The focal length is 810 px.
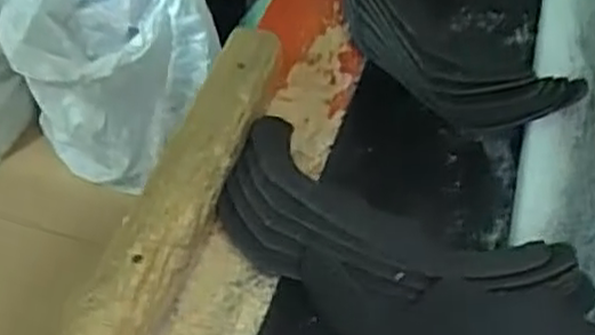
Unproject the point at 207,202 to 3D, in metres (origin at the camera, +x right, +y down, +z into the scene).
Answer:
(-0.060, 0.024, 0.539)

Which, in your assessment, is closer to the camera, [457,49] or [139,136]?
[457,49]

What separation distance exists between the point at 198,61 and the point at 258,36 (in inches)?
38.77

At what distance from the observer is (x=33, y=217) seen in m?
1.75

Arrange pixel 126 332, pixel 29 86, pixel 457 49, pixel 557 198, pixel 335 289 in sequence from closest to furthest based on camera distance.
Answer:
pixel 126 332 < pixel 335 289 < pixel 557 198 < pixel 457 49 < pixel 29 86

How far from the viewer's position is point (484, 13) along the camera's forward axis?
79.0 cm

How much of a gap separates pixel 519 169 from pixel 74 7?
47.57 inches

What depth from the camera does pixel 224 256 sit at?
1.753 ft

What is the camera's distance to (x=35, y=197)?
1.77m

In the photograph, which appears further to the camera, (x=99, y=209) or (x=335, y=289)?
(x=99, y=209)

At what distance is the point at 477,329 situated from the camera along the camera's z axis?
1.573ft

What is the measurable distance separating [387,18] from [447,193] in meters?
0.17

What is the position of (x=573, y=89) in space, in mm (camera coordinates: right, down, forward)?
(212, -60, 627)

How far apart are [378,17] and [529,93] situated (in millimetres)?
158

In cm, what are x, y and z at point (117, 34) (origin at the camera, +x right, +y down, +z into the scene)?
(-36.2, -26.6, 161.9)

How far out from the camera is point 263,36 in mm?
635

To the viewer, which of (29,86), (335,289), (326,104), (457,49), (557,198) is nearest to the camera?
(335,289)

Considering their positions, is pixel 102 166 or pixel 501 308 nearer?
pixel 501 308

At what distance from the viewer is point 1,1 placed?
1572mm

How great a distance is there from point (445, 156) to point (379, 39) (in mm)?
117

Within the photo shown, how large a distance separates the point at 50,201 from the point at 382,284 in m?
1.38

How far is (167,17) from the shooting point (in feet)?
4.86

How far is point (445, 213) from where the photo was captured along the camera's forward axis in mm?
604
